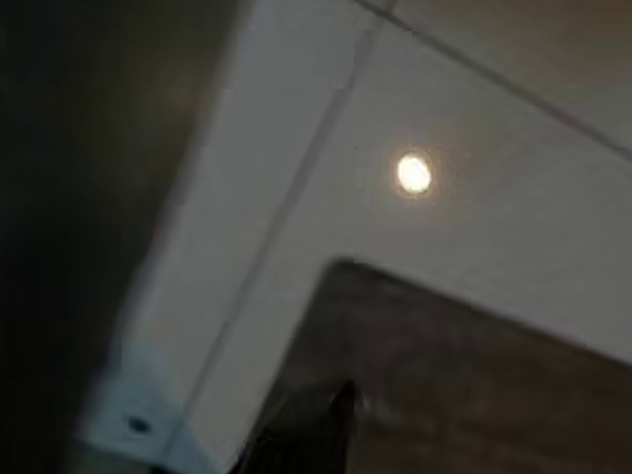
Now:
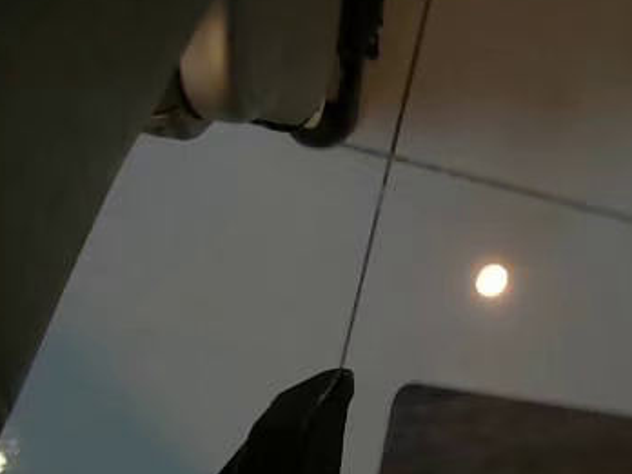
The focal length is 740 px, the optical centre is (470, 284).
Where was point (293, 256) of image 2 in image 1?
[253, 99]
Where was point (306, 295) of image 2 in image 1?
[258, 143]
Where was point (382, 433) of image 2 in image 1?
[305, 302]
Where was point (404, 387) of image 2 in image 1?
[337, 262]
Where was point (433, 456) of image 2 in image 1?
[351, 335]
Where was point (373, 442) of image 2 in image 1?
[294, 309]
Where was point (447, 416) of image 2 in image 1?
[375, 299]
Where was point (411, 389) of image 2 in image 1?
[345, 266]
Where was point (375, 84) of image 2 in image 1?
out of view
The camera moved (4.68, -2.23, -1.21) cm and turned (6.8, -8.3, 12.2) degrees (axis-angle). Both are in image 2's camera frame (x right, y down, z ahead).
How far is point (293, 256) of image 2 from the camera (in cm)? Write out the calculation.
In image 1: (253, 99)
Lens distortion: small
Without the rotation = (253, 99) rotated by (-6.8, 8.3, -12.2) degrees = (345, 230)
Parallax in x = 345 - 293 = 52 px
Pixels from centre = 345 - 470 = -125 px
Depth = (focal length * move right - pixels from centre * move ahead) / parallax = (740 * 4.68 - (-125) * (-1.21)) / 52 = (3463.2 - 151.25) / 52 = 3311.95 / 52 = 63.7 cm
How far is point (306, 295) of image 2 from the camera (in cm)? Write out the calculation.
In image 1: (258, 143)
Lens distortion: small
Without the rotation = (258, 143) rotated by (-6.8, 8.3, -12.2) degrees = (357, 269)
Parallax in x = 357 - 306 = 51 px
Pixels from centre = 357 - 470 = -113 px
Depth = (focal length * move right - pixels from centre * move ahead) / parallax = (740 * 4.68 - (-113) * (-1.21)) / 51 = (3463.2 - 136.73) / 51 = 3326.47 / 51 = 65.2 cm
